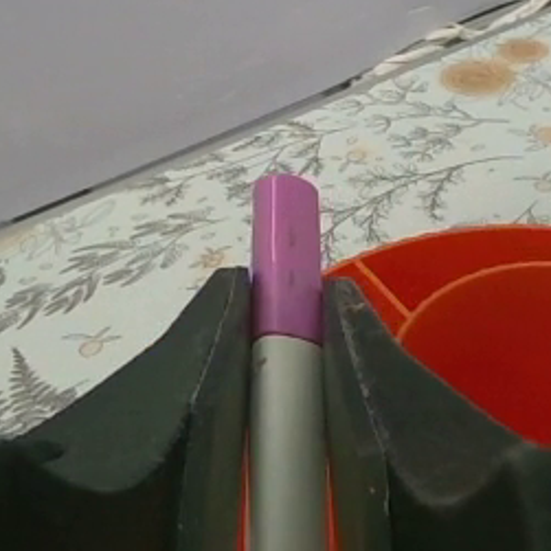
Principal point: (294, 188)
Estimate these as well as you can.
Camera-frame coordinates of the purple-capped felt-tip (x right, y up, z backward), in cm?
(-0.2, -0.2, -14.7)
